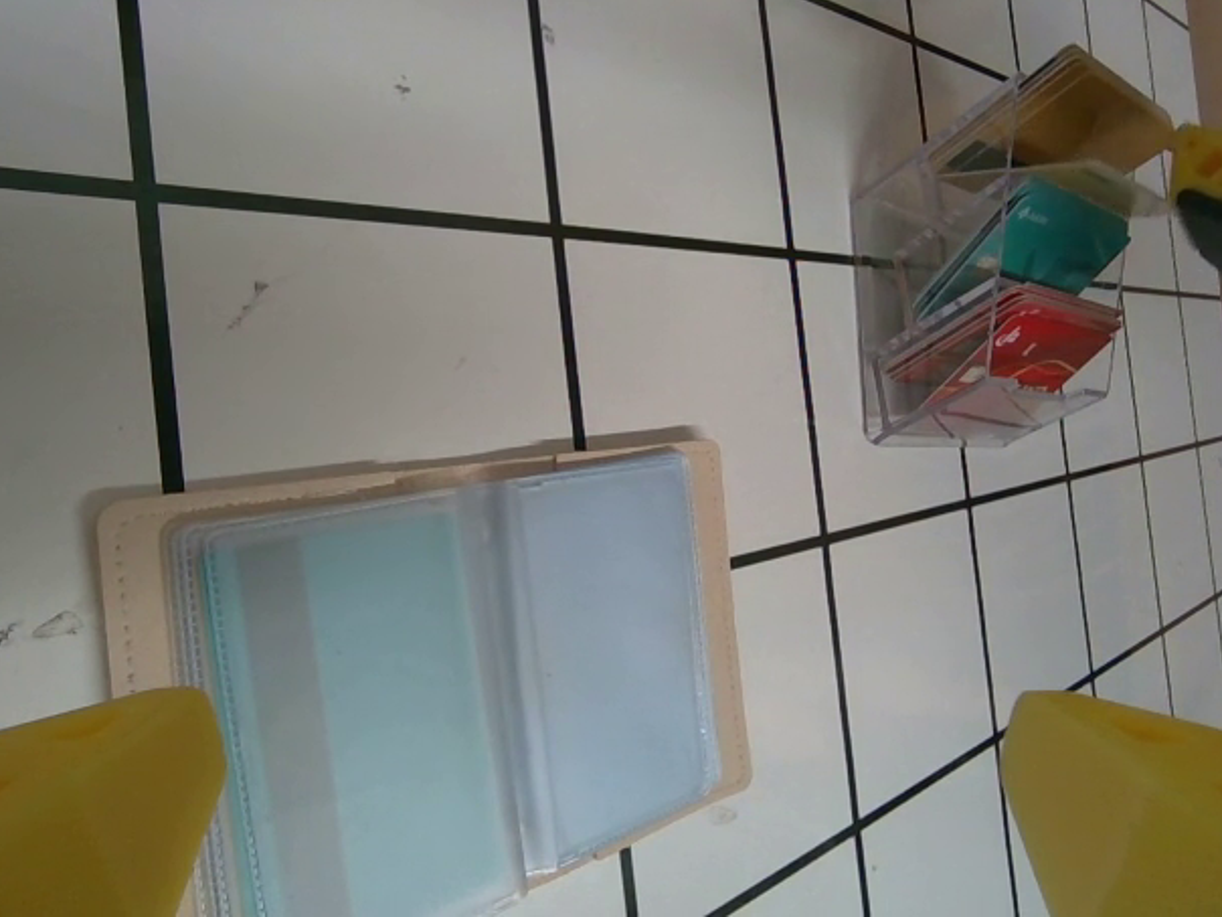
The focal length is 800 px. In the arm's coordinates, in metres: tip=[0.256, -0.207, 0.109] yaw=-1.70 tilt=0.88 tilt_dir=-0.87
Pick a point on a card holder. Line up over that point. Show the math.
Card holder: at (444, 695)
Spot straight below the gripper: (328, 649)
Error right in the picture ≈ 0.027 m
Error up in the picture ≈ -0.012 m
Picture right, in the arm's axes = (cos(yaw), sin(yaw)) = (cos(-1.70), sin(-1.70)) = (-0.129, -0.992)
Picture up, in the arm's axes = (-sin(yaw), cos(yaw)) = (0.992, -0.129)
Move = error right × picture right + error up × picture up = 0.027 × (-0.129, -0.992) + (-0.012) × (0.992, -0.129) = (-0.015, -0.025) m
Goal = tip + move = (0.256, -0.207) + (-0.015, -0.025) = (0.241, -0.232) m
Distance to move = √((-0.015)² + (-0.025)²) = 0.029 m
Already lined up (within 0.02 m)? 0.029 ≥ 0.02, so no
